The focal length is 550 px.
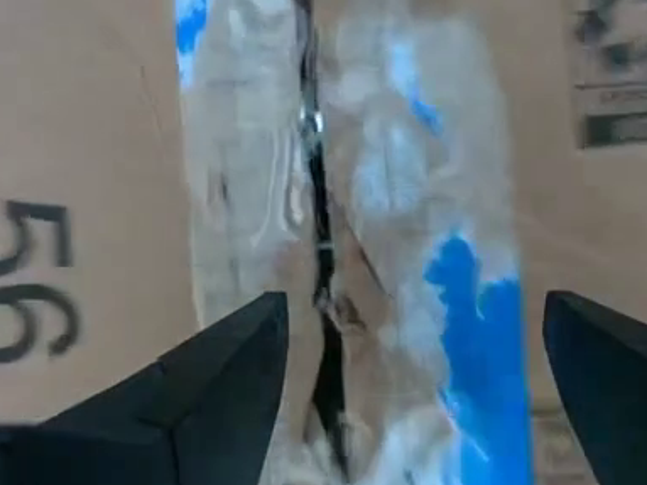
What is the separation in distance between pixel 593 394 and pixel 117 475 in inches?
2.80

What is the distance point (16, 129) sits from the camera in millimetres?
278

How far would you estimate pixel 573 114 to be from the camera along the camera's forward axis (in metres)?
0.253

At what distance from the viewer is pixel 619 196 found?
9.92 inches

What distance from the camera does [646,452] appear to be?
0.237 feet

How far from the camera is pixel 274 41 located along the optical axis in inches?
4.45

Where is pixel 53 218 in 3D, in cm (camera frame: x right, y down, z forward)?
(-13.1, -1.2, 27.8)

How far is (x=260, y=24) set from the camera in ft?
0.371

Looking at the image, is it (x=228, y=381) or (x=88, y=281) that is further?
(x=88, y=281)

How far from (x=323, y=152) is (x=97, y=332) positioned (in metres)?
0.208

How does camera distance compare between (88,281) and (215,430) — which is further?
(88,281)

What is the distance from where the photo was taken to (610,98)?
0.251 meters

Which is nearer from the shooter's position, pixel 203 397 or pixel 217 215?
pixel 203 397

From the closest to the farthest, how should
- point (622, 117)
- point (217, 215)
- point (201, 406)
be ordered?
point (201, 406) < point (217, 215) < point (622, 117)

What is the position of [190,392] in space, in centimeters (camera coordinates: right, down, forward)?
(-1.6, 1.8, 6.7)

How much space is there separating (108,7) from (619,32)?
24.9 cm

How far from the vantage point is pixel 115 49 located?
272 mm

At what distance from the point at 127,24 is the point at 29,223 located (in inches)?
4.26

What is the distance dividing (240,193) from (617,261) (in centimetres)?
21.2

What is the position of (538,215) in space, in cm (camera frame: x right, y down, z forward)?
(10.4, -1.3, 25.6)

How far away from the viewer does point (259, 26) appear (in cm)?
11.3

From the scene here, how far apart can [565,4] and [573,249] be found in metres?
0.119

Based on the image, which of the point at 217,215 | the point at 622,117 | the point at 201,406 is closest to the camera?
the point at 201,406
